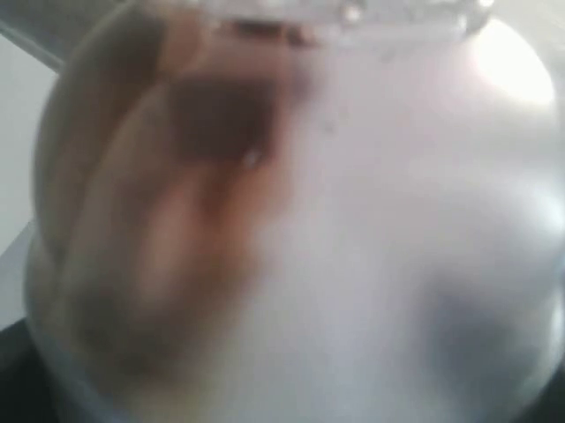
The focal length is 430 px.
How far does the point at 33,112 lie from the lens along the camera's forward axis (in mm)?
396
